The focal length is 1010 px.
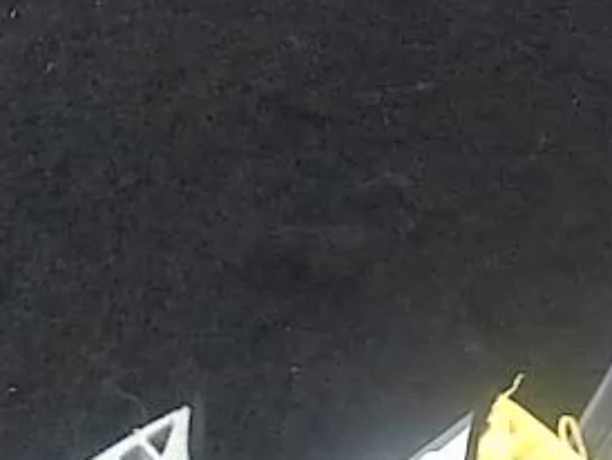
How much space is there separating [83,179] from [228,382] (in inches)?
2.14

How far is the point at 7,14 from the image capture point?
233mm

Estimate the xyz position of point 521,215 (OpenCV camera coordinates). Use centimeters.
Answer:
(4.7, -0.3, 21.9)

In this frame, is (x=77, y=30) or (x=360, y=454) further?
(x=77, y=30)

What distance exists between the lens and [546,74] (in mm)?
240

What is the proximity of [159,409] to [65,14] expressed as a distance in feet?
0.327

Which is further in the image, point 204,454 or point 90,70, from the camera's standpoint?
point 90,70

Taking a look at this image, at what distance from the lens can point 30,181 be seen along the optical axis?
0.686ft

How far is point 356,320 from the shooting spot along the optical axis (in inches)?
7.92

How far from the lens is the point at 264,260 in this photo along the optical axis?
0.206 m

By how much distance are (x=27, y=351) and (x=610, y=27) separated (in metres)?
0.158

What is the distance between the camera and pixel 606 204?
22.5cm

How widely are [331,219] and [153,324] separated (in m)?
0.044

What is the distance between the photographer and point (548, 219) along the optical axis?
220mm

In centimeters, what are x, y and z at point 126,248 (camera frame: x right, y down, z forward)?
(-3.6, 0.4, 20.4)

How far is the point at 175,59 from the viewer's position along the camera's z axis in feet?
0.758

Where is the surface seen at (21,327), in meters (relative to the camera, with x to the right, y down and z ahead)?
(-0.054, 0.018, 0.191)

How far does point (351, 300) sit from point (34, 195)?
0.223ft

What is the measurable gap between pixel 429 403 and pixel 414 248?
0.035 meters

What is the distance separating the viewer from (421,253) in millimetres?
212

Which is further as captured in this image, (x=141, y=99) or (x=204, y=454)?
(x=141, y=99)
